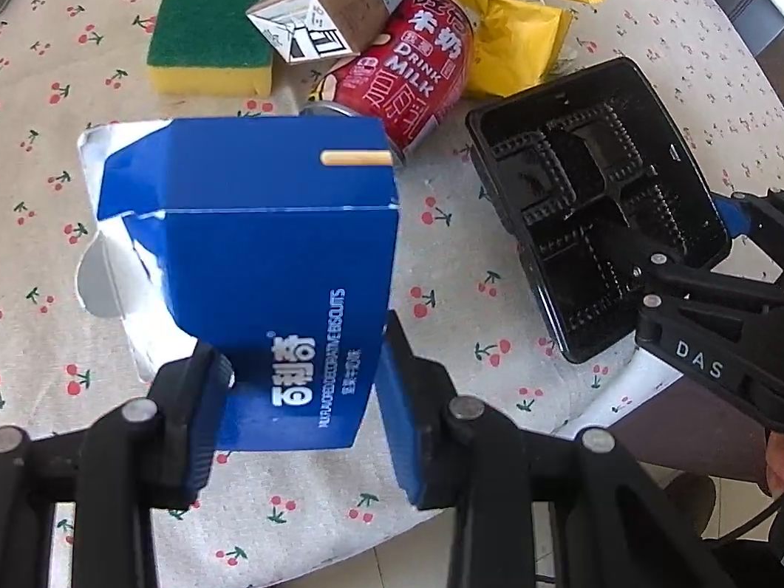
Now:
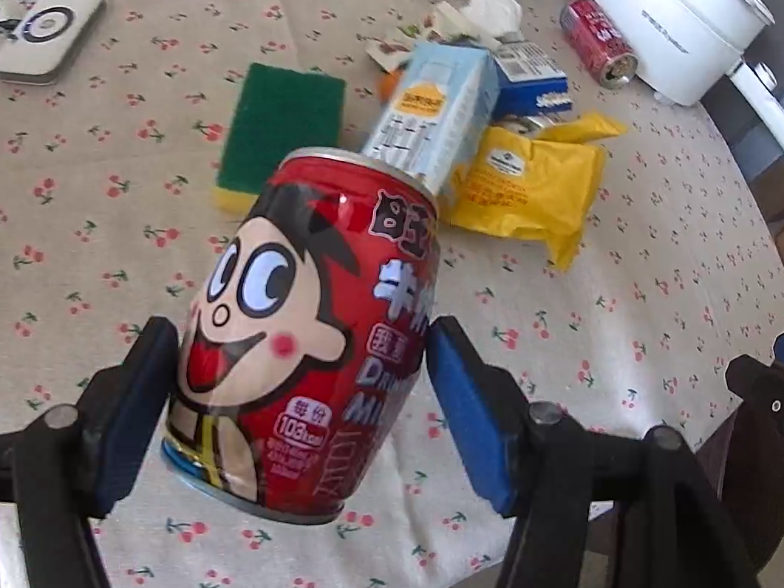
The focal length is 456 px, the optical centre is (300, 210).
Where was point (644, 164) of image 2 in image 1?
[635, 22]
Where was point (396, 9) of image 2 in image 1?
out of view
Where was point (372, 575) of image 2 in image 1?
[361, 489]
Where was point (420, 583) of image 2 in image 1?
hidden
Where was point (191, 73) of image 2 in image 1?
out of view
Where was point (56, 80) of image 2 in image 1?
out of view
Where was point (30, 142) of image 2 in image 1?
out of view
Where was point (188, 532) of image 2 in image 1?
hidden
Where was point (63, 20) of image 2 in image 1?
out of view
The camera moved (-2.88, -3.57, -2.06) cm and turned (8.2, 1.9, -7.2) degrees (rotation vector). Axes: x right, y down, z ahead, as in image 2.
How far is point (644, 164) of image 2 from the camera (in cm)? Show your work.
Match in image 1: (635, 22)
Lens distortion: too large to triangulate
Depth ≈ 31.4 cm
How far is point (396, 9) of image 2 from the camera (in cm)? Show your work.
Match in image 1: out of view, so can't triangulate
Depth ≈ 35.6 cm
